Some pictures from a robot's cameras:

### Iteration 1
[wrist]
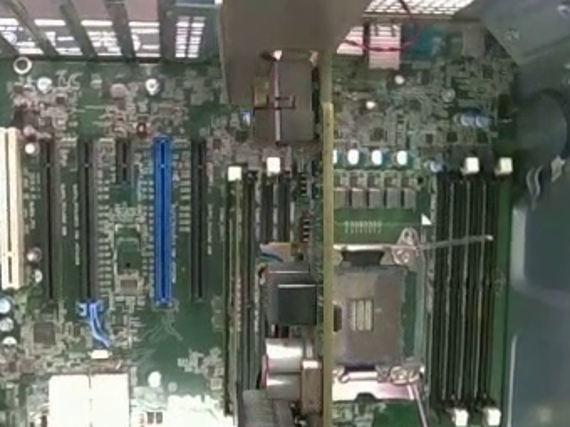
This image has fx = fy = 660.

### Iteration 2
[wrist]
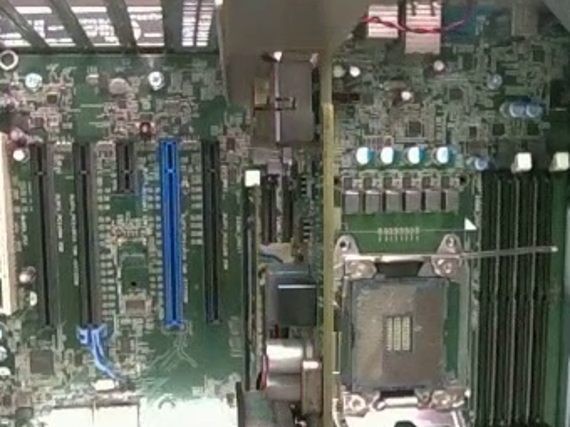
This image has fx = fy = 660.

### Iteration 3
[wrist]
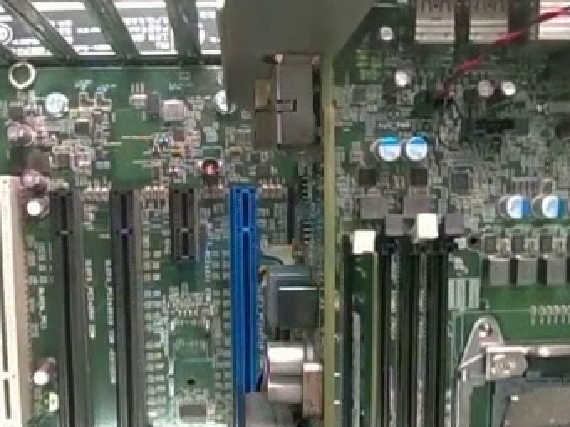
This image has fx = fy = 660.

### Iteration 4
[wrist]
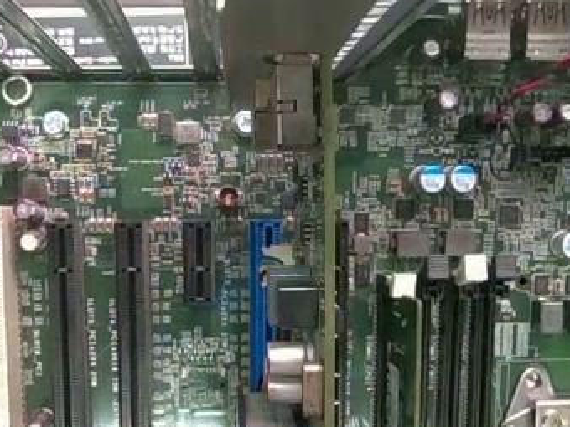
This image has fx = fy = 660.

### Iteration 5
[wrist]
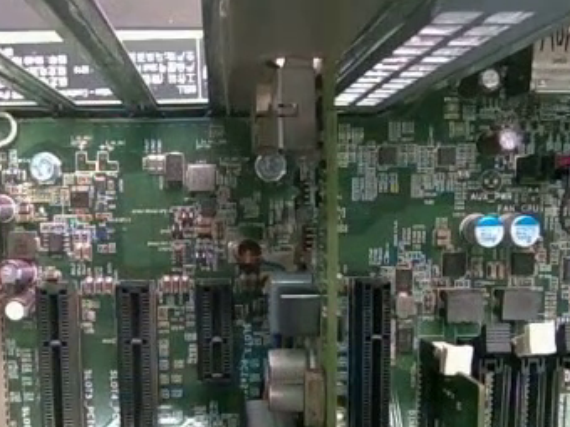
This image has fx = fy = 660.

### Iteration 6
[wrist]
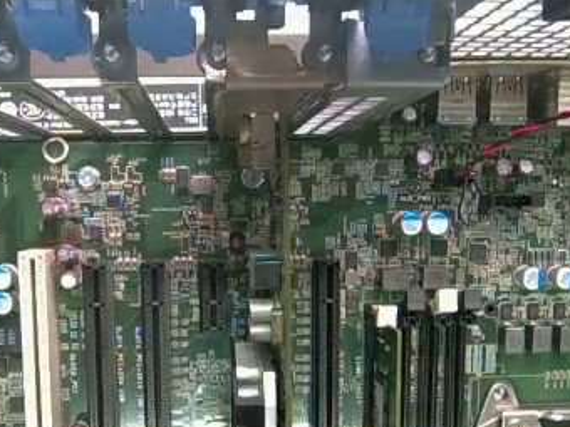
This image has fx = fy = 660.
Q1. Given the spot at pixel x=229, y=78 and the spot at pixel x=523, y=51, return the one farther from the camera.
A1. the spot at pixel x=523, y=51

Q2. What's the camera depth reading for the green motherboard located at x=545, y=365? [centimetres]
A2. about 25cm

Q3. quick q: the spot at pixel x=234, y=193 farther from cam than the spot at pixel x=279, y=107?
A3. yes

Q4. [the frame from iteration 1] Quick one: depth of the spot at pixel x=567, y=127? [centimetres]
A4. about 35cm

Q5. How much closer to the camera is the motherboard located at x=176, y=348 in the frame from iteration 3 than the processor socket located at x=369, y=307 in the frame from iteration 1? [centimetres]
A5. 16cm

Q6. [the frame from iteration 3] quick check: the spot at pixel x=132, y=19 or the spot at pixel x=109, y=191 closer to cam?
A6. the spot at pixel x=132, y=19

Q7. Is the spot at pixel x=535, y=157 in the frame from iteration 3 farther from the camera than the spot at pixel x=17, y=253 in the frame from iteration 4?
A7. yes

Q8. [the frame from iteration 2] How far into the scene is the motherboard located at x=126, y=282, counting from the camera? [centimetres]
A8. about 32cm

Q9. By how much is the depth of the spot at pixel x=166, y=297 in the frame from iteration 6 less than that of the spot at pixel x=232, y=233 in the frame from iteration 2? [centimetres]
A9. 10cm

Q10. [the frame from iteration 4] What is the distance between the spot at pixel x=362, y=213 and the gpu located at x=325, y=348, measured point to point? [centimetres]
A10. about 9cm

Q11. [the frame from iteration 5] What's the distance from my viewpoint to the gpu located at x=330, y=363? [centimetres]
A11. about 12cm

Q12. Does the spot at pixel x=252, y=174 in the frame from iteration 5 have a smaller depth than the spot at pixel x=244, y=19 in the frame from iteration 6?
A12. no

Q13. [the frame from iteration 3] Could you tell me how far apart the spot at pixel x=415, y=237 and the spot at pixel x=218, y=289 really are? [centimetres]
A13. about 7cm

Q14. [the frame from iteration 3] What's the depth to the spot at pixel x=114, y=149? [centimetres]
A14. about 23cm

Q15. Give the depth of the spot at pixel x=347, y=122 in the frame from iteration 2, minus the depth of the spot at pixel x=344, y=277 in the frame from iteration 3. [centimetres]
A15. 10cm

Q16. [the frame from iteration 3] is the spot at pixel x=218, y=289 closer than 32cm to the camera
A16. yes

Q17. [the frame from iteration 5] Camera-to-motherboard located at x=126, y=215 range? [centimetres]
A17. about 17cm

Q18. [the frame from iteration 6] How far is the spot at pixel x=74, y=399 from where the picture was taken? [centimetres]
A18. about 23cm

